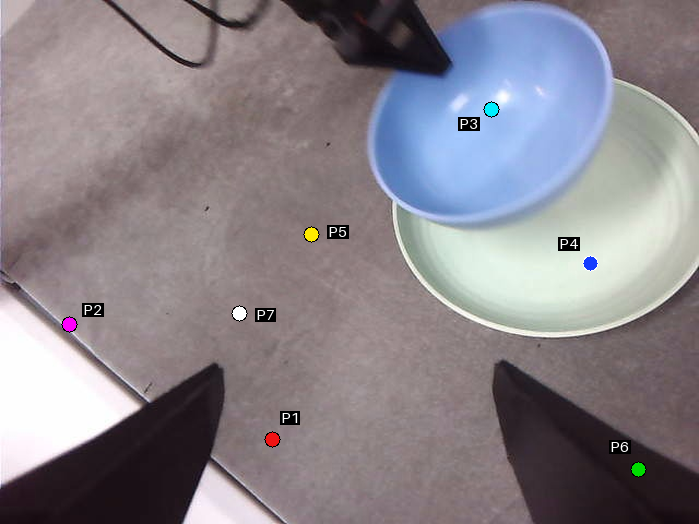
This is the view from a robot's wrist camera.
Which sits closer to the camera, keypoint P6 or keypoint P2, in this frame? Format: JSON {"value": "keypoint P6"}
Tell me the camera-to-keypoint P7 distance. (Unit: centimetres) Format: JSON {"value_cm": 38.4}
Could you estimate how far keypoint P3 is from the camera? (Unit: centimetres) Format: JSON {"value_cm": 32.0}
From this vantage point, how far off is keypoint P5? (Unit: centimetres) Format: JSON {"value_cm": 39.4}
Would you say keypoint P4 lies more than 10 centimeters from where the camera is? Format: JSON {"value": true}
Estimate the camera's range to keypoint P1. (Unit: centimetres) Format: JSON {"value_cm": 33.6}
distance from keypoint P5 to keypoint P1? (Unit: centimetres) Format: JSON {"value_cm": 15.6}
